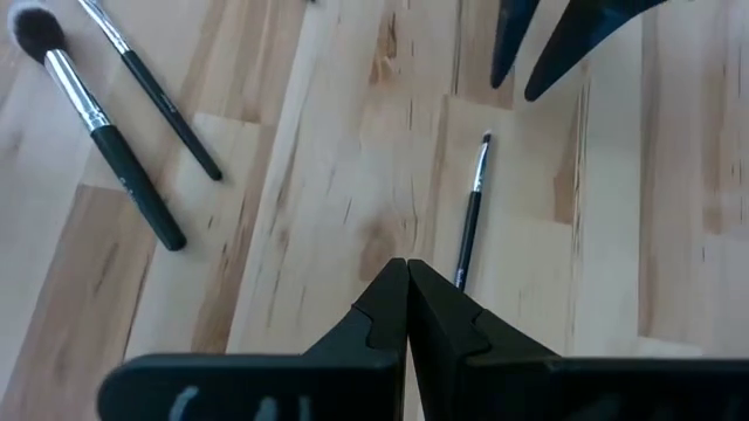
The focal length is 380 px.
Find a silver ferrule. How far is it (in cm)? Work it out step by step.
Pixel: (59, 63)
Endpoints: (50, 52), (100, 127)
Apparent size = sqrt((100 - 50)^2 + (127 - 52)^2) = 90 px
Physical size ≈ 4.6 cm
Distance from the camera = focal length * physical size / apparent size = 380 * 4.6 / 90 = 19.4 cm
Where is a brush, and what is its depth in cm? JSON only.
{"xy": [35, 28], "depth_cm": 18.4}
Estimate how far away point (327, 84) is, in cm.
21.4
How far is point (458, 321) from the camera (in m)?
0.070
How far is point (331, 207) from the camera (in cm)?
20.1
